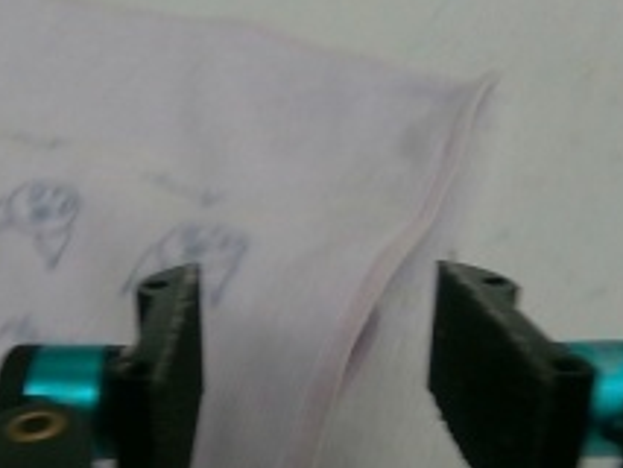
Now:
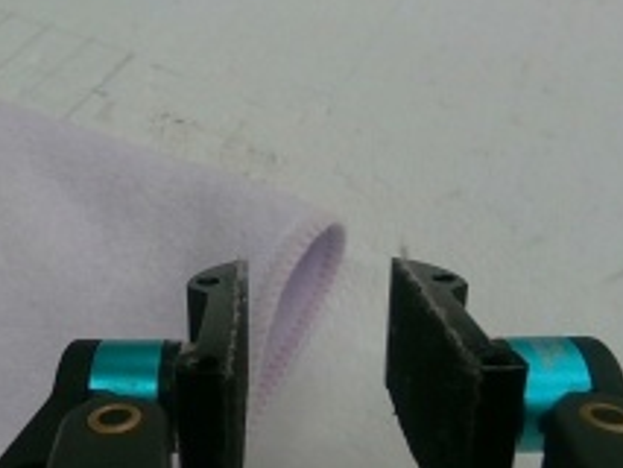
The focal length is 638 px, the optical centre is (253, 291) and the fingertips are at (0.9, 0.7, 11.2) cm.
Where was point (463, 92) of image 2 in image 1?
[514, 108]
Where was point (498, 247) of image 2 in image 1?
[550, 298]
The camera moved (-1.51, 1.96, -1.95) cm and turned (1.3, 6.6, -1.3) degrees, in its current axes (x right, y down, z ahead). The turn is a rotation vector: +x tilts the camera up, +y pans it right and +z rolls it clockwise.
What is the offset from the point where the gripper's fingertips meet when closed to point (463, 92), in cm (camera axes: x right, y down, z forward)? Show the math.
Same point in image 1: (514, 108)
Lens distortion: small
Corrected for the turn = (514, 108) rotated by (-1.3, -6.6, 1.3) degrees = (434, 135)
Parallax in y = 135 - 92 = 43 px
Pixels from centre = 135 - 291 = -156 px
Depth = (focal length * move down - pixels from centre * move ahead) / parallax = (638 * 1.96 - (-156) * (-1.95)) / 43 = (1250.48 - 304.2) / 43 = 946.28 / 43 = 22.0 cm
Right of the camera = (x - centre x) * depth / focal length = (463 - 253) * 22.0 / 638 = 7.2 cm
Down from the camera = (y - centre y) * depth / focal length = (92 - 291) * 22.0 / 638 = -6.9 cm
From the fingertips = (right, down, depth) - fingertips = (7.2, -6.9, 22.0) - (0.9, 0.7, 11.2) = (6.3, -7.6, 10.8) cm
Would the fingertips close on that exact spot? no
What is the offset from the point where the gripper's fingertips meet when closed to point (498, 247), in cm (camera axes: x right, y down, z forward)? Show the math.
Same point in image 1: (550, 298)
Lens distortion: small
Corrected for the turn = (550, 298) rotated by (-1.3, -6.6, 1.3) degrees = (465, 317)
Parallax in y = 317 - 247 = 70 px
Pixels from centre = 317 - 291 = 26 px
Depth = (focal length * move down - pixels from centre * move ahead) / parallax = (638 * 1.96 - 26 * (-1.95)) / 70 = (1250.48 - (-50.7)) / 70 = 1301.18 / 70 = 18.6 cm
Right of the camera = (x - centre x) * depth / focal length = (498 - 253) * 18.6 / 638 = 7.1 cm
Down from the camera = (y - centre y) * depth / focal length = (247 - 291) * 18.6 / 638 = -1.3 cm
From the fingertips = (right, down, depth) - fingertips = (7.1, -1.3, 18.6) - (0.9, 0.7, 11.2) = (6.2, -2.0, 7.4) cm
Would the fingertips close on that exact spot? no
